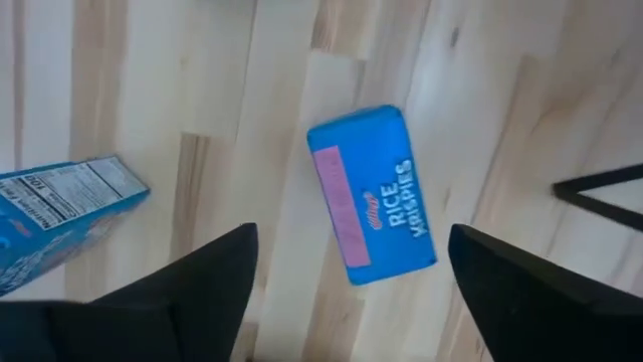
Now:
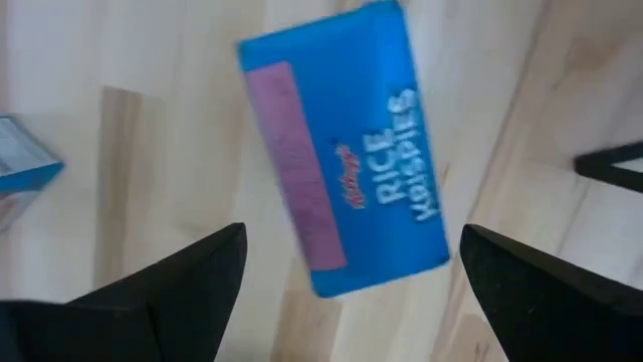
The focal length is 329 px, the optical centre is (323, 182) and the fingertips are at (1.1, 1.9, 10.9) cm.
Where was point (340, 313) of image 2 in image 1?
[361, 309]
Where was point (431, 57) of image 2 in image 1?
[433, 108]
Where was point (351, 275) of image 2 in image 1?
[373, 270]
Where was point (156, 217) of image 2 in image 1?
[218, 229]
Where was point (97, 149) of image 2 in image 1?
[176, 178]
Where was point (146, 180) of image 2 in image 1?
[211, 201]
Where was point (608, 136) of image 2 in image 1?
[578, 168]
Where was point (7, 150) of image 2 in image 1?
[118, 180]
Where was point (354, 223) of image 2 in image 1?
[375, 238]
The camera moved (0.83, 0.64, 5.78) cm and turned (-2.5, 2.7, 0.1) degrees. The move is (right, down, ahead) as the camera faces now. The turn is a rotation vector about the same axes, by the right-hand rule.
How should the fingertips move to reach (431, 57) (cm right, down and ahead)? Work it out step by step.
In image 1: (433, 108)
Lens distortion: small
Without the rotation = (433, 108) rotated by (2.5, -2.7, -0.1) degrees = (417, 94)
Parallax in y = 94 - 57 = 37 px
Pixels from centre = 94 - 182 = -88 px
Depth = (focal length * move down - pixels from centre * move ahead) / parallax = (329 * 0.64 - (-88) * 5.78) / 37 = (210.56 - (-508.64)) / 37 = 719.2 / 37 = 19.4 cm
Right of the camera = (x - centre x) * depth / focal length = (431 - 323) * 19.4 / 329 = 6.4 cm
Down from the camera = (y - centre y) * depth / focal length = (57 - 182) * 19.4 / 329 = -7.4 cm
From the fingertips = (right, down, depth) - fingertips = (6.4, -7.4, 19.4) - (1.1, 1.9, 10.9) = (5.3, -9.3, 8.5) cm
If I closed now, would that point be between the fingertips? no
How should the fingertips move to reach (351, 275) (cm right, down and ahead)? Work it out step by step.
In image 1: (373, 270)
Lens distortion: small
Without the rotation = (373, 270) rotated by (2.5, -2.7, -0.1) degrees = (357, 254)
Parallax in y = 254 - 275 = -21 px
Pixels from centre = 254 - 182 = 72 px
Depth = (focal length * move down - pixels from centre * move ahead) / parallax = (329 * 0.64 - 72 * 5.78) / (-21) = (210.56 - 416.16) / (-21) = -205.6 / (-21) = 9.8 cm
Right of the camera = (x - centre x) * depth / focal length = (351 - 323) * 9.8 / 329 = 0.8 cm
Down from the camera = (y - centre y) * depth / focal length = (275 - 182) * 9.8 / 329 = 2.8 cm
From the fingertips = (right, down, depth) - fingertips = (0.8, 2.8, 9.8) - (1.1, 1.9, 10.9) = (-0.3, 0.9, -1.1) cm
If I closed now, would that point be between the fingertips? yes
